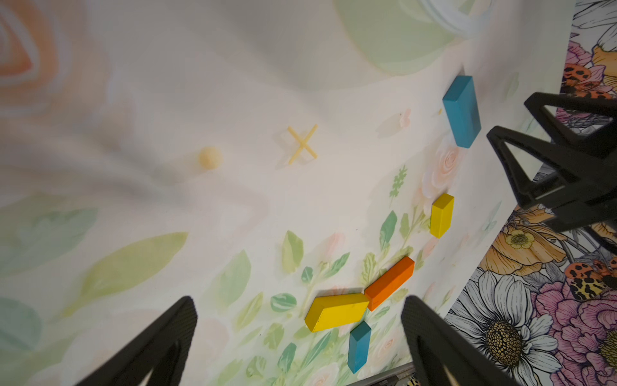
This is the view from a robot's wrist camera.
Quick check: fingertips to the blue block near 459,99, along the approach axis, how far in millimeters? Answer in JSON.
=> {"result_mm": 174}
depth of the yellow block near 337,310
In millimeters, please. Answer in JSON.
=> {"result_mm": 237}
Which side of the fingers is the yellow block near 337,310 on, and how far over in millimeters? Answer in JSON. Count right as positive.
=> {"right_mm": 39}
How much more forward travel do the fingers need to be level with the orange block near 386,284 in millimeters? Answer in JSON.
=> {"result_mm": 139}
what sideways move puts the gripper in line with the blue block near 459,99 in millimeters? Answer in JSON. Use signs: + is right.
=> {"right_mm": 162}
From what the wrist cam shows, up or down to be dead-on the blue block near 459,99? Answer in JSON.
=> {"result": "up"}
